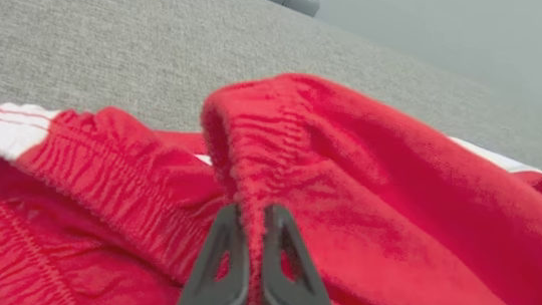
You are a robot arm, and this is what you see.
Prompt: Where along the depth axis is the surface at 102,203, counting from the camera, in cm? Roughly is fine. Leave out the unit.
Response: 13

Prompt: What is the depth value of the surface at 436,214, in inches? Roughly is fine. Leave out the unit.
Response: 5

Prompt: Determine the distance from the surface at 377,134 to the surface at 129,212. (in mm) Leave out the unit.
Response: 71

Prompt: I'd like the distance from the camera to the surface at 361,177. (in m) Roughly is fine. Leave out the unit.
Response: 0.13

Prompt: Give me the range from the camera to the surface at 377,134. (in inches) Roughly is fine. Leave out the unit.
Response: 5

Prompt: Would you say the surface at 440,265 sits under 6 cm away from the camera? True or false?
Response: false

